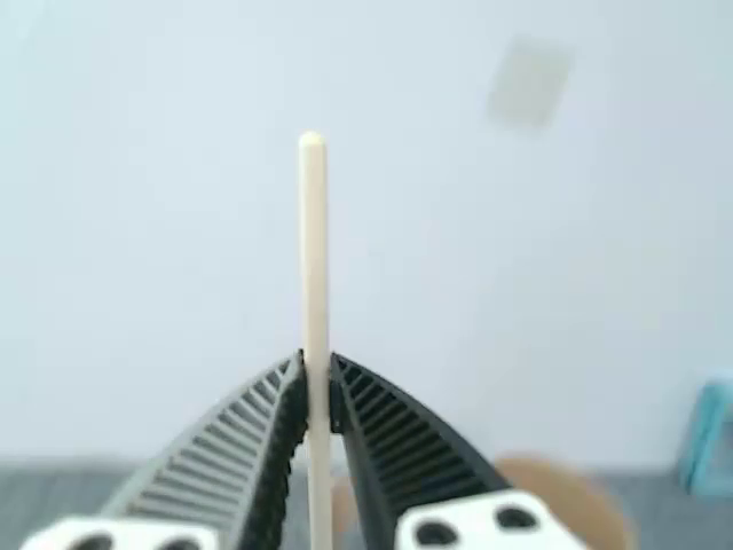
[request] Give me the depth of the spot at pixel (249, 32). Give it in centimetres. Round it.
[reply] 35 centimetres
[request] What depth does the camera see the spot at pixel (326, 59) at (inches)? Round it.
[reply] 14 inches
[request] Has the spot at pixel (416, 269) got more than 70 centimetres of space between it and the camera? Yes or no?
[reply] No
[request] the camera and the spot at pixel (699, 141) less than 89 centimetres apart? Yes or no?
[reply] Yes
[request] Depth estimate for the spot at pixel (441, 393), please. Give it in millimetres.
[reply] 508 millimetres
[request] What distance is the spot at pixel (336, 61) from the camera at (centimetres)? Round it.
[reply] 36 centimetres
